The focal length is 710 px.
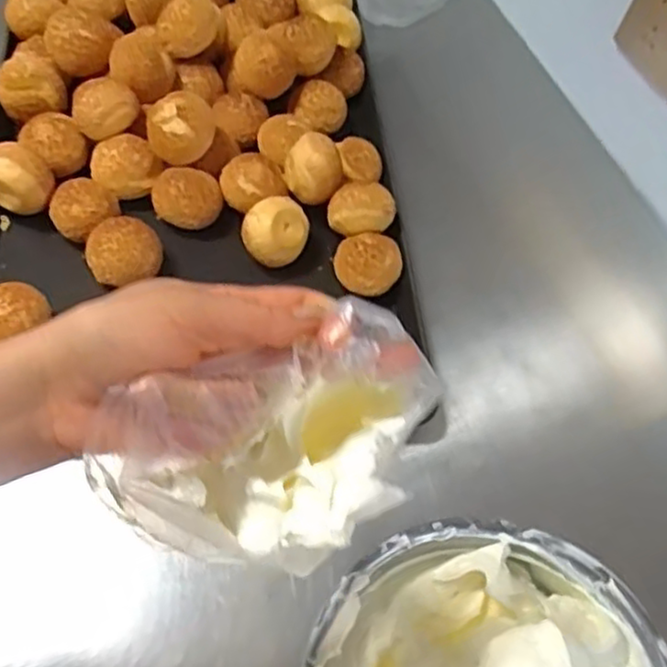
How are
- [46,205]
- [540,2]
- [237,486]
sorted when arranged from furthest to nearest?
[540,2] > [46,205] > [237,486]

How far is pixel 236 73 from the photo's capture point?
2.399 feet

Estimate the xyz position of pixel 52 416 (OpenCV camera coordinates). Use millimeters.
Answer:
(-102, 31, 251)

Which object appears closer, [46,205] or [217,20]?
[46,205]

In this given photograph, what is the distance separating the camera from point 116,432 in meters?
0.253

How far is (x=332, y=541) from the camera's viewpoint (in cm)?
27.4

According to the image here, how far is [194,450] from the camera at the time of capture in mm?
259

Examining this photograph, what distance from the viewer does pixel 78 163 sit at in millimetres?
684

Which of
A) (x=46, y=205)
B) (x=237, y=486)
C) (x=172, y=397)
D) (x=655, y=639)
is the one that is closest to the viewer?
(x=172, y=397)

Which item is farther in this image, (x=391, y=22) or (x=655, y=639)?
(x=391, y=22)

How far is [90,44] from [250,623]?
0.553 m

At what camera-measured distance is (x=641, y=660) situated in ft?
1.517

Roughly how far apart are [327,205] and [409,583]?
0.362 meters

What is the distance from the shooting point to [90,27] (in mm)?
693

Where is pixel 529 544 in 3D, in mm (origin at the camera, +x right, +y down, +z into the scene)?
(134, 146, 486)

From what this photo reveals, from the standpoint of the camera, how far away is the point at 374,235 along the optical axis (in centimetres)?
66.7

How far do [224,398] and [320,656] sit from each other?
0.784 ft

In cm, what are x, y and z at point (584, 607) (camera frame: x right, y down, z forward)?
(16.8, 18.5, 47.4)

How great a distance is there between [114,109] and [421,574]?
485 millimetres

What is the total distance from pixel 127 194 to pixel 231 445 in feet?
1.584

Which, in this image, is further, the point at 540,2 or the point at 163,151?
the point at 540,2

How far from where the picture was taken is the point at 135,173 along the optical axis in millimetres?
678

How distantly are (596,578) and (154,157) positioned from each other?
51.6cm
